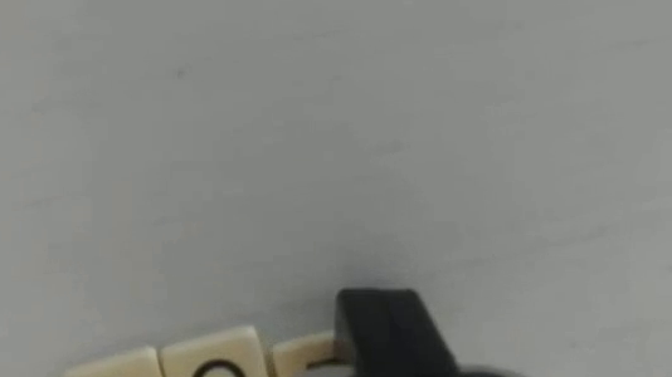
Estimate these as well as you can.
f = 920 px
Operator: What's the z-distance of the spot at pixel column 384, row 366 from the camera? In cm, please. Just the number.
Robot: 13.7
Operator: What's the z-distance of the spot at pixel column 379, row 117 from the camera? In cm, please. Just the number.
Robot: 16.8
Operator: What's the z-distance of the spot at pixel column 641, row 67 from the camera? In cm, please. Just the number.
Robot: 17.4
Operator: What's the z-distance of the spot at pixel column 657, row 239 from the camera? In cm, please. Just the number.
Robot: 18.3
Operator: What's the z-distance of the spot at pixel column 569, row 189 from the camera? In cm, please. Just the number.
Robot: 17.8
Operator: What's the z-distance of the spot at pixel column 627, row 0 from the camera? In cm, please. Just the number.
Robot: 17.1
